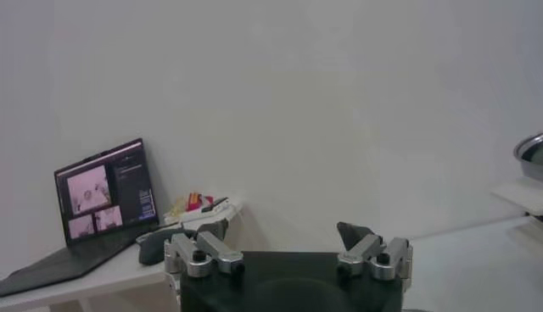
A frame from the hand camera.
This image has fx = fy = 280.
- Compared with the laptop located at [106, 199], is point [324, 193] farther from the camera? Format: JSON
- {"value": false}
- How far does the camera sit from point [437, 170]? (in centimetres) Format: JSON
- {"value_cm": 63.1}
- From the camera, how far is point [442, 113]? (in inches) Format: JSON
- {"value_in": 24.0}
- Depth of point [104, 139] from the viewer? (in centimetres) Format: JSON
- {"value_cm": 84.9}
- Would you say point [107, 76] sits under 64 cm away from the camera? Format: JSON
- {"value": false}
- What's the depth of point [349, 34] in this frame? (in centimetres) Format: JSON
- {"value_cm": 63.3}
